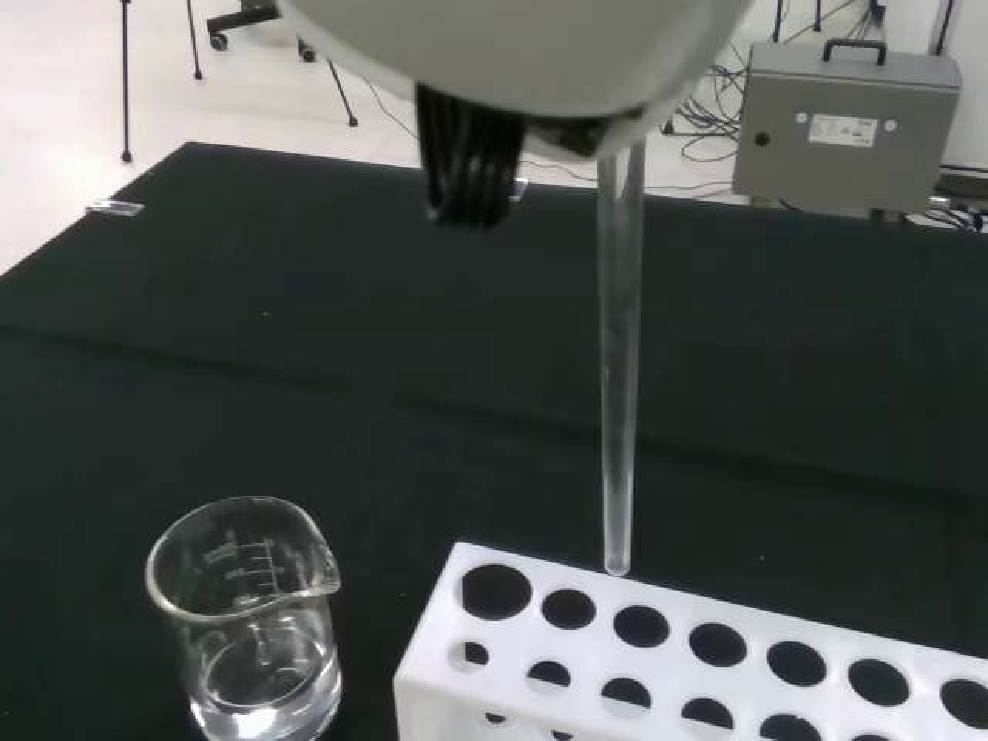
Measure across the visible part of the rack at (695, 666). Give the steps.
True size ~ 19.3 cm
Edges: (409, 641), (903, 641)
Size in pixels = 903 - 409 = 494 px
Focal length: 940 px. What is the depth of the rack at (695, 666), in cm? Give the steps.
Distance = focal length * true size / size in pixels = 940 * 19.3 / 494 = 36.7 cm
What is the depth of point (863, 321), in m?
0.69
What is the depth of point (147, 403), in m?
0.62
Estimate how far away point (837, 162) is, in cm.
200.8
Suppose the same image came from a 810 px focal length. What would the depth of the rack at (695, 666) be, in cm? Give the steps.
Distance = focal length * true size / size in pixels = 810 * 19.3 / 494 = 31.6 cm
